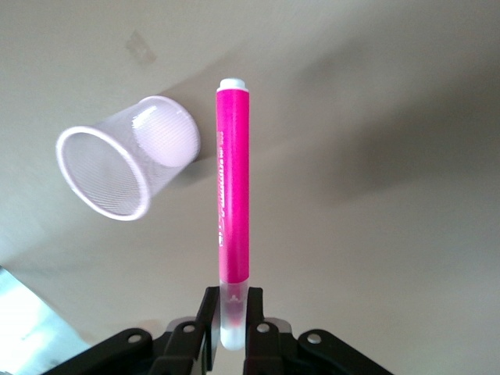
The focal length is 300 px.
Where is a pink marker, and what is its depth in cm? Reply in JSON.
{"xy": [233, 97], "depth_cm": 12.6}
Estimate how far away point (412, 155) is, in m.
0.251
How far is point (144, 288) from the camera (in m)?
0.526
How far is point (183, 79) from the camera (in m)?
0.285
